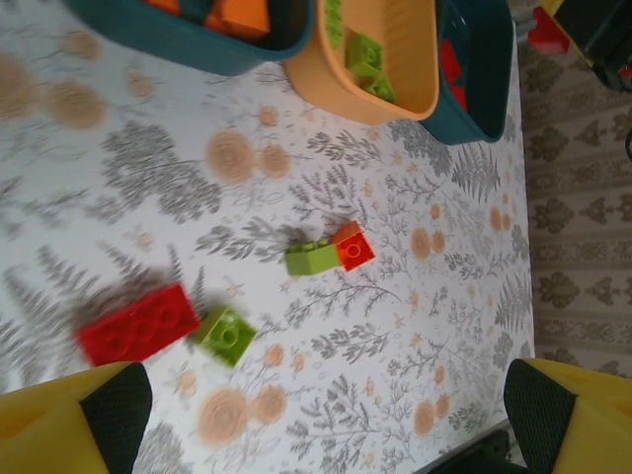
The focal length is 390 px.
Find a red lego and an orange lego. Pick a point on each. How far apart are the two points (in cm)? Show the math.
Red lego: pixel (134, 331), depth ≈ 22.5 cm
Orange lego: pixel (242, 19), depth ≈ 27.4 cm
Difference in the image plane ≈ 21.9 cm
Depth difference = 27.4 − 22.5 = 4.9 cm
Distance = √(difference in the image plane² + depth difference²) = √(21.9² + 4.9²) = 22.4 cm
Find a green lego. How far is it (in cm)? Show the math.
Pixel: (224, 335)
Edges: (205, 318), (245, 349)
Span in pixels = √((245 − 205)² + (349 − 318)²) = 51 px
True span ≈ 3.6 cm
Depth = focal length × true span / span in pixels = 390 × 3.6 / 51 = 27.5 cm
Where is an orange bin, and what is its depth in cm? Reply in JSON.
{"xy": [402, 25], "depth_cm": 41.8}
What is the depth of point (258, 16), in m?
0.283
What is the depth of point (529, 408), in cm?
8.4
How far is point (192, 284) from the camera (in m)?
0.271
